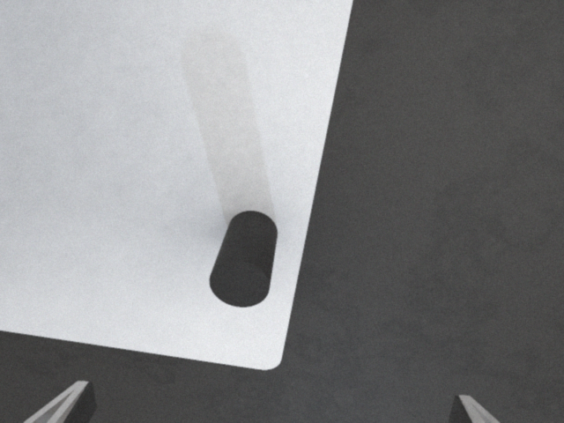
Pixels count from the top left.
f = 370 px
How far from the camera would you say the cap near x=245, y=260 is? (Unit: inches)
4.1 in.
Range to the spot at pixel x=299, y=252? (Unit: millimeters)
134 mm.
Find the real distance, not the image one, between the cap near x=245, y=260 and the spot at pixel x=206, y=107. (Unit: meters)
0.046 m.
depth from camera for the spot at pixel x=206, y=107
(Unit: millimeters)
110 mm.
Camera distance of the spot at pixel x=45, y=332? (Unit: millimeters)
167 mm.
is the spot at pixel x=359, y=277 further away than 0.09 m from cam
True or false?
True.
